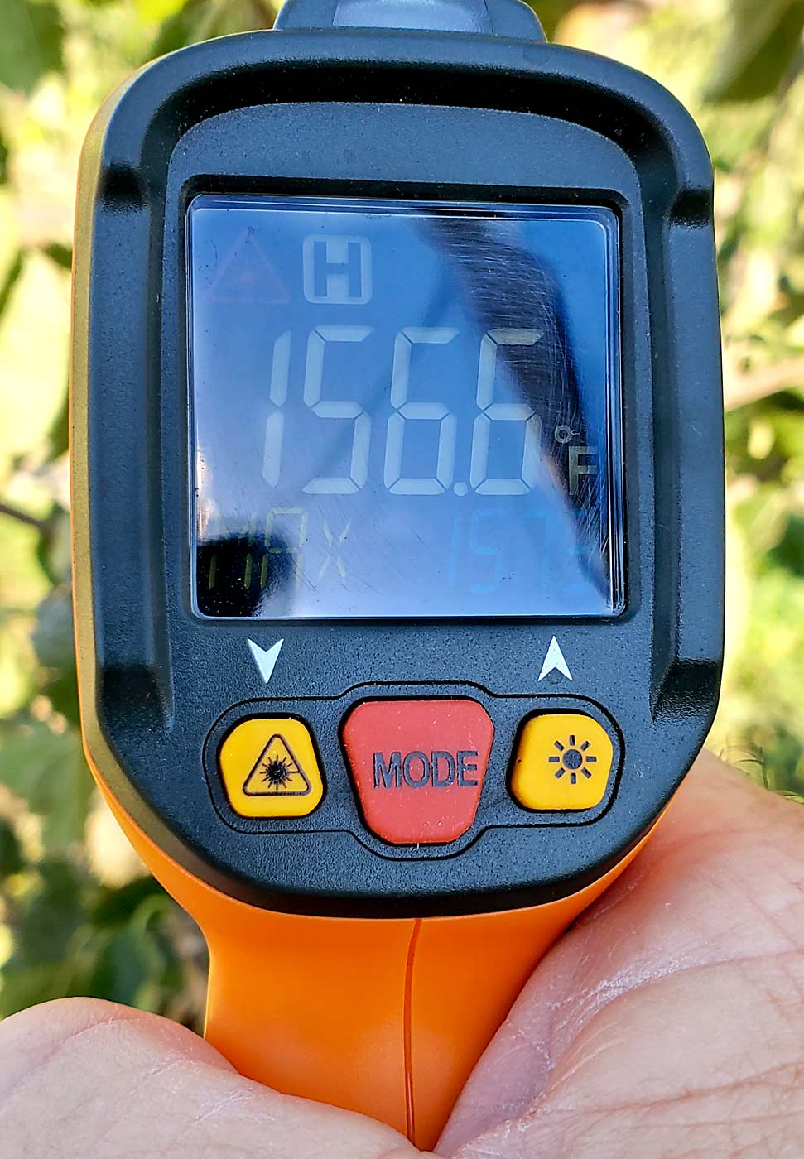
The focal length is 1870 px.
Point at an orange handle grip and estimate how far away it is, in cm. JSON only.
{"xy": [359, 993], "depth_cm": 16.8}
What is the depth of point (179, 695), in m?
0.168
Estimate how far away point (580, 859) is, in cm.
16.8
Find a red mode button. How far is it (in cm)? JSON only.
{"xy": [418, 767], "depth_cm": 16.9}
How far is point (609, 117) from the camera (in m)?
0.175
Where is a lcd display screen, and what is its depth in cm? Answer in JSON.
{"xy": [403, 411], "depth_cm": 17.3}
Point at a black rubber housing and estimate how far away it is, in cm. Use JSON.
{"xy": [322, 670], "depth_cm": 17.0}
